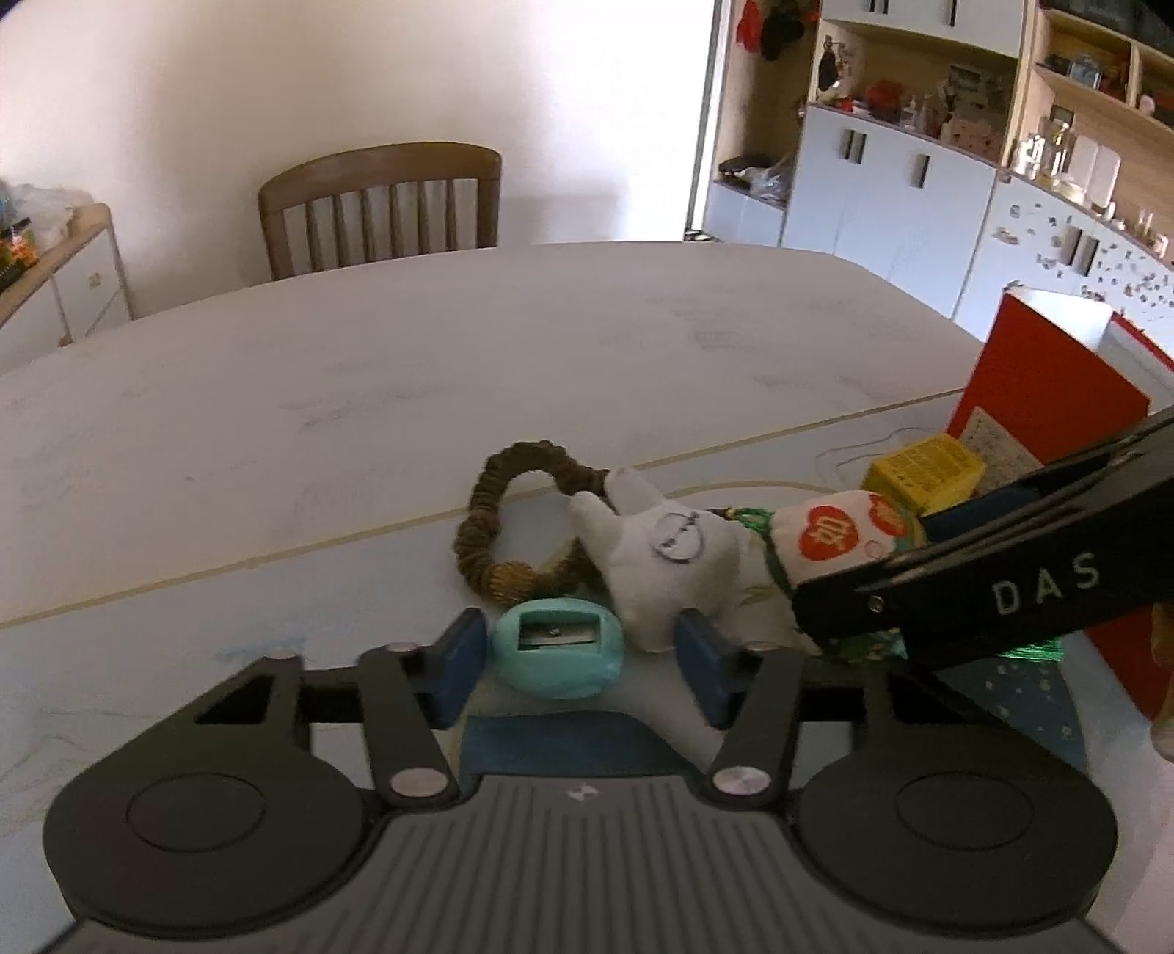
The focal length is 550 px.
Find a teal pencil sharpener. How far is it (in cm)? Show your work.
Position in the image: (555, 652)
Edges: (558, 598), (558, 700)
Apparent span = 700 - 598 = 102 px
Physical span: about 2.9 cm
Depth = focal length * physical span / apparent span = 550 * 2.9 / 102 = 15.6 cm
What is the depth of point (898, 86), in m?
1.677
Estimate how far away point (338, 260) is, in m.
0.882
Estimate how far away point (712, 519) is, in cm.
17.5
